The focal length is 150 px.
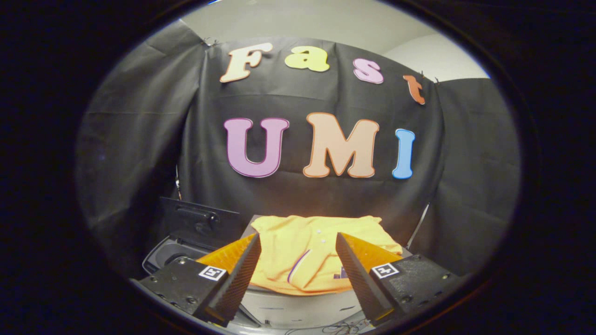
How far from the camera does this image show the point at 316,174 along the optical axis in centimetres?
65.7

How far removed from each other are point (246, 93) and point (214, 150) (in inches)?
13.21

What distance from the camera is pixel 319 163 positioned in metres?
0.650

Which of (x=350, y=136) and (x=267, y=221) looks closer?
(x=267, y=221)

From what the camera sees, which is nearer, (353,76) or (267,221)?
(267,221)

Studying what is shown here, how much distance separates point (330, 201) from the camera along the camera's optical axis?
0.683 metres

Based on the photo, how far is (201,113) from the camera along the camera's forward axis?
1.829ft

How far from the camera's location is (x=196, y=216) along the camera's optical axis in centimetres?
40.0

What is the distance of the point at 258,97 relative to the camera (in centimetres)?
58.2

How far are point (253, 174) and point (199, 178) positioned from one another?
11.22 inches

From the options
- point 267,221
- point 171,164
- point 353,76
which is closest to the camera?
point 267,221

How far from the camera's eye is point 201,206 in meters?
0.409

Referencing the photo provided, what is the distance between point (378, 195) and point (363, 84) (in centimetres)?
66.5

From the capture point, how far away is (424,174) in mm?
705

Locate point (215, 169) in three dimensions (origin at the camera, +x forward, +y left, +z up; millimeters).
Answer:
(631, 405, 22)

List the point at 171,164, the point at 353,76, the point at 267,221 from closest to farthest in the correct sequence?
the point at 267,221 → the point at 171,164 → the point at 353,76

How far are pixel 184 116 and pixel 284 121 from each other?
1.585 feet

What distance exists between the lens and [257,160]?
63.8 cm

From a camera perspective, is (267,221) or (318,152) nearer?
(267,221)

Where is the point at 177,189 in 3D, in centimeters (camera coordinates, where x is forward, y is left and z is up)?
(56.1, 61.2, -8.7)

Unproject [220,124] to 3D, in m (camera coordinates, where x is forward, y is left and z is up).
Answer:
(0.593, 0.374, 0.258)

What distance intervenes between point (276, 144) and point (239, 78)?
0.434 meters

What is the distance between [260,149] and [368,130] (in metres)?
0.504
